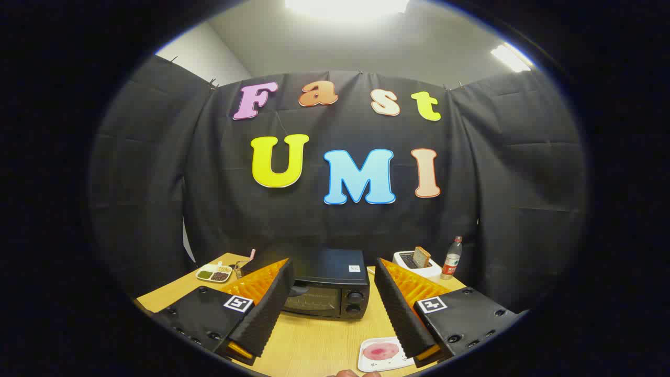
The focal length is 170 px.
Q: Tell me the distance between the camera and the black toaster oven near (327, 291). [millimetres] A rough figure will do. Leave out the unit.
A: 320
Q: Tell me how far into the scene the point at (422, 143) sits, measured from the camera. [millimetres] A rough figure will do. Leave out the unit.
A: 816
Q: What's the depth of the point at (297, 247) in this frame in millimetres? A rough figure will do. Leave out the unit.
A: 557
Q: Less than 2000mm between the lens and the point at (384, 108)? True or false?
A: true
